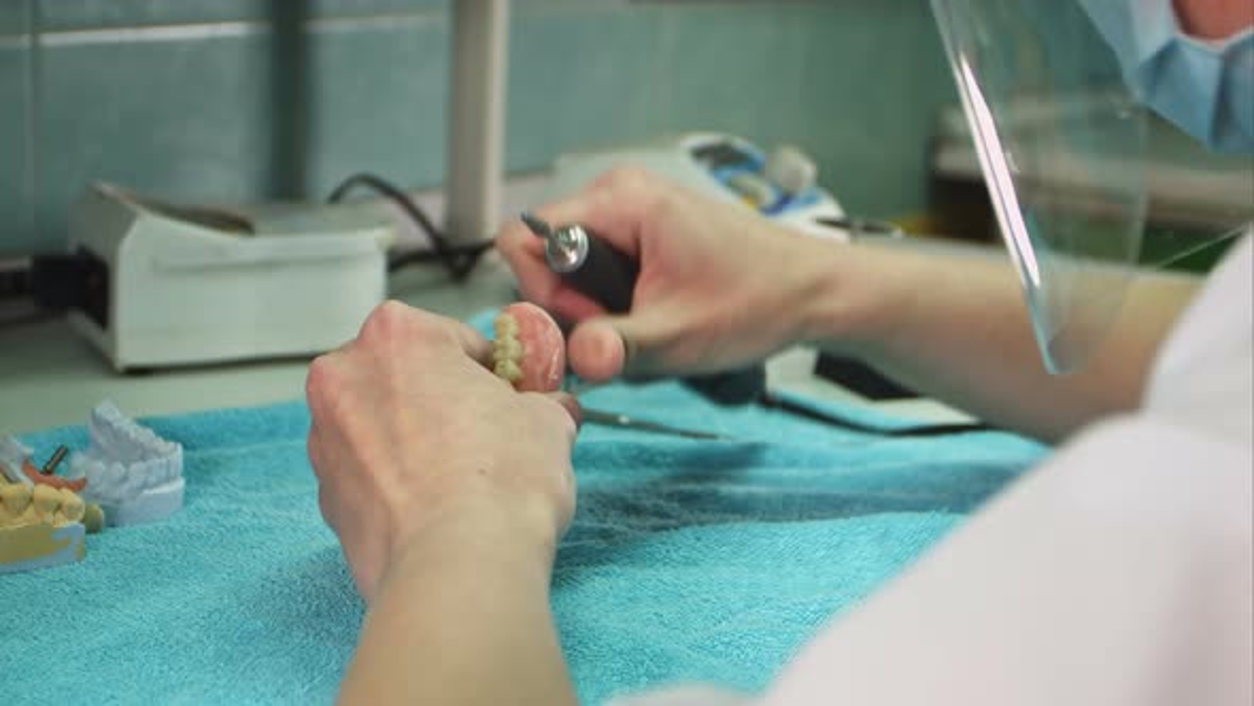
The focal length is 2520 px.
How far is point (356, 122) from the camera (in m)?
1.428
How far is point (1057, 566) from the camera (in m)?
0.682
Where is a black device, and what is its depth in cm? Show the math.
Pixel: (617, 298)
Edge pixels: (523, 213), (757, 400)
Apparent size = sqrt((757 - 523)**2 + (400 - 213)**2) = 300 px
Real size ~ 13.1 cm
Distance = focal length * real size / apparent size = 2520 * 13.1 / 300 = 110.0 cm
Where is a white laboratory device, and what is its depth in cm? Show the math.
Pixel: (224, 279)
Edge pixels: (83, 283), (385, 275)
Apparent size = sqrt((385 - 83)**2 + (283 - 275)**2) = 302 px
Real size ~ 14.5 cm
Distance = focal length * real size / apparent size = 2520 * 14.5 / 302 = 121.0 cm
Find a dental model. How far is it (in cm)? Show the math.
Pixel: (130, 468)
Edge pixels: (92, 411), (164, 517)
Apparent size = sqrt((164 - 92)**2 + (517 - 411)**2) = 128 px
Real size ~ 5.2 cm
Distance = focal length * real size / apparent size = 2520 * 5.2 / 128 = 102.4 cm
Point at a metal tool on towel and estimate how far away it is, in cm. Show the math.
Pixel: (645, 426)
Edge pixels: (583, 413), (727, 439)
Apparent size = sqrt((727 - 583)**2 + (439 - 413)**2) = 146 px
Real size ~ 6.9 cm
Distance = focal length * real size / apparent size = 2520 * 6.9 / 146 = 119.1 cm
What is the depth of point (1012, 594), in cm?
68.5
